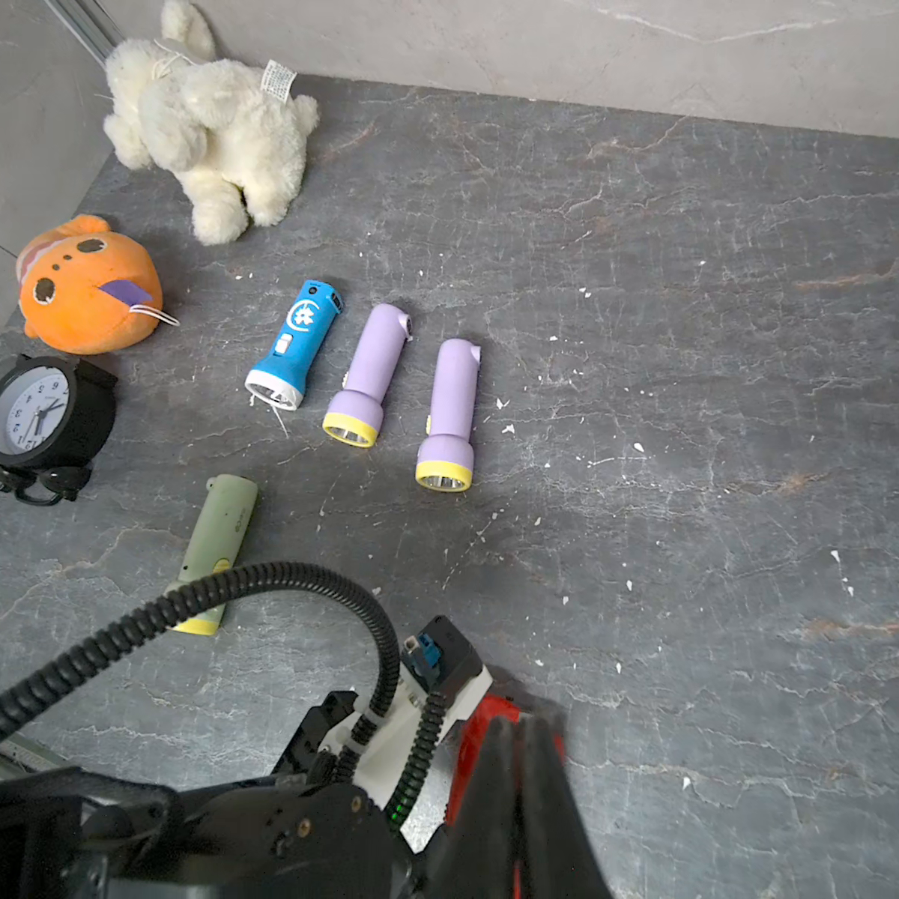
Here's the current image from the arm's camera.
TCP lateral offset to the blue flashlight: left 218 millimeters
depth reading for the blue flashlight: 440 millimeters
